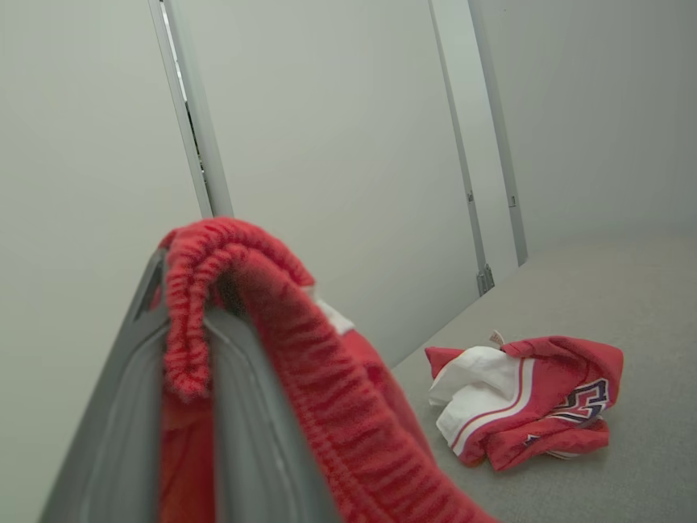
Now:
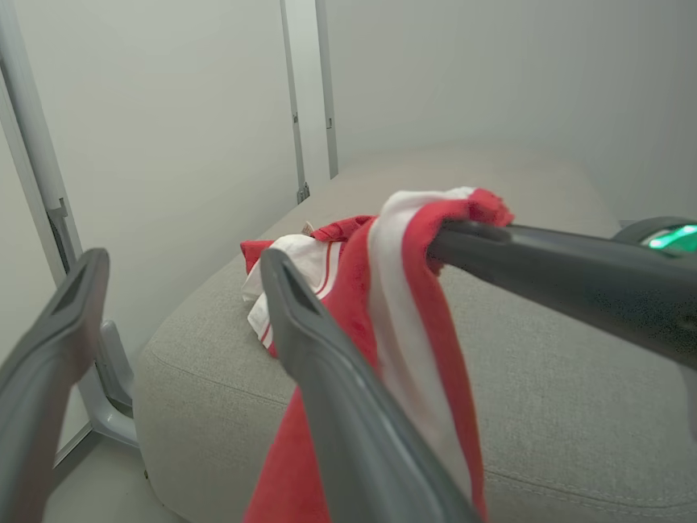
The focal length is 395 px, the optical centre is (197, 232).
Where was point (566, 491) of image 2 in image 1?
out of view
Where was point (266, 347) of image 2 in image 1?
[456, 454]
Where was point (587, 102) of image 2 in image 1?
out of view
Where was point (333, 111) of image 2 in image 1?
[516, 191]
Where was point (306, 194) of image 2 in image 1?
[489, 282]
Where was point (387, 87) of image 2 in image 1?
[582, 165]
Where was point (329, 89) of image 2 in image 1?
[509, 169]
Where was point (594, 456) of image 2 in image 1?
out of view
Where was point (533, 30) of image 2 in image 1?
out of view
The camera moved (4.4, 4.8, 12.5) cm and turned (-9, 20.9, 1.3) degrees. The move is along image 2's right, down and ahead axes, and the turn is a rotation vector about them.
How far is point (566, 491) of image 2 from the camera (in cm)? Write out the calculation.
In image 1: out of view, so can't triangulate
Depth: about 25.1 cm
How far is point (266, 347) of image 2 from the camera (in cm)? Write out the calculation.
In image 1: (456, 454)
Lens distortion: too large to triangulate
Depth: about 42.3 cm
